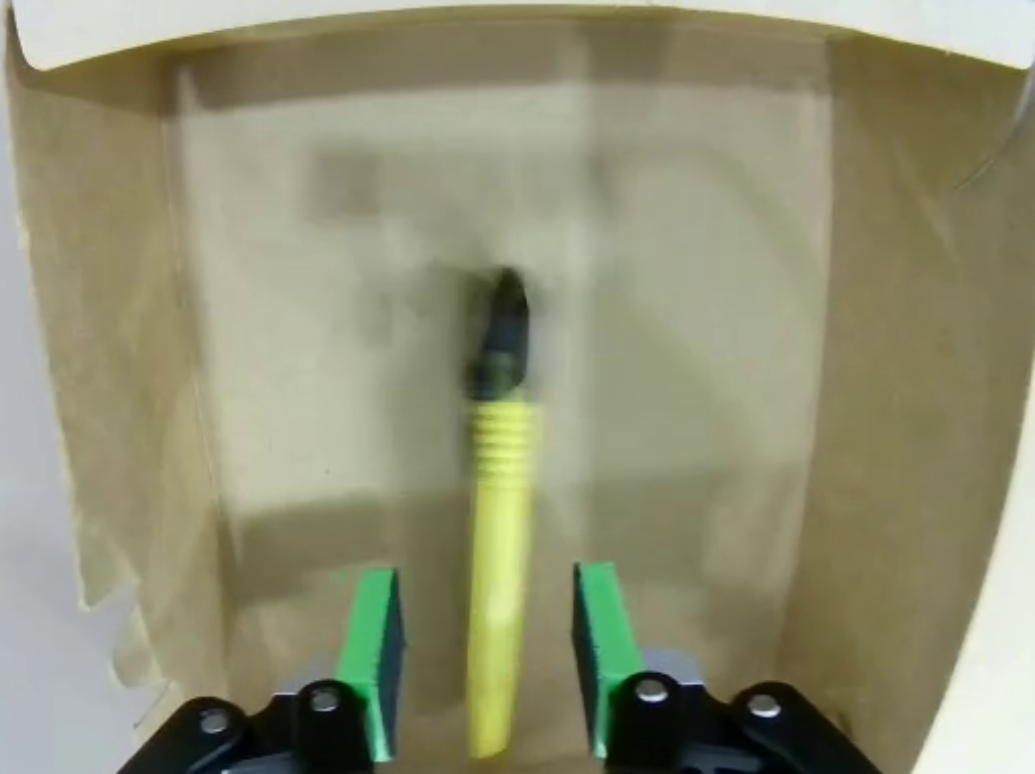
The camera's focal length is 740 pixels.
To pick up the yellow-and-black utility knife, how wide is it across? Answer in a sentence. The yellow-and-black utility knife is approximately 1.6 cm in width.
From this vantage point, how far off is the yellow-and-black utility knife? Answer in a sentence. In this image, the depth of the yellow-and-black utility knife is roughly 18.5 cm.
